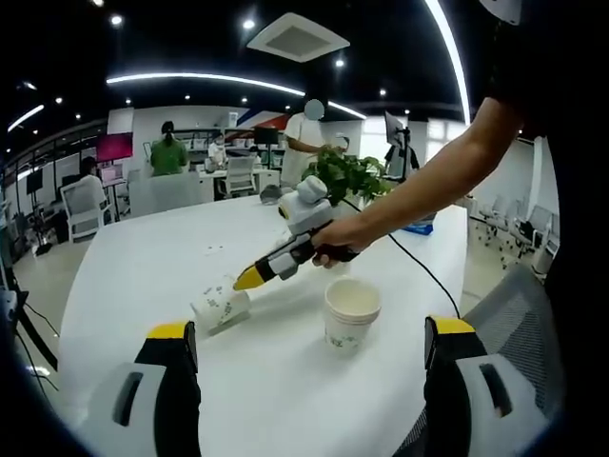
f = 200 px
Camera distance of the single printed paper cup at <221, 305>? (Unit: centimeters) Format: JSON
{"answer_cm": 26.7}
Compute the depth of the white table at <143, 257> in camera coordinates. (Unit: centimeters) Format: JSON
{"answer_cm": 43.5}
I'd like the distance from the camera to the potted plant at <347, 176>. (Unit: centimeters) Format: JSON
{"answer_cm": 79.1}
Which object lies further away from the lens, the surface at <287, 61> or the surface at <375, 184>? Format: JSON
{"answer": "surface at <287, 61>"}
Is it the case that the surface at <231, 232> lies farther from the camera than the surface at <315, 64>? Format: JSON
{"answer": false}
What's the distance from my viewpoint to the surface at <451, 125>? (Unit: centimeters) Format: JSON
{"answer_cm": 386.1}
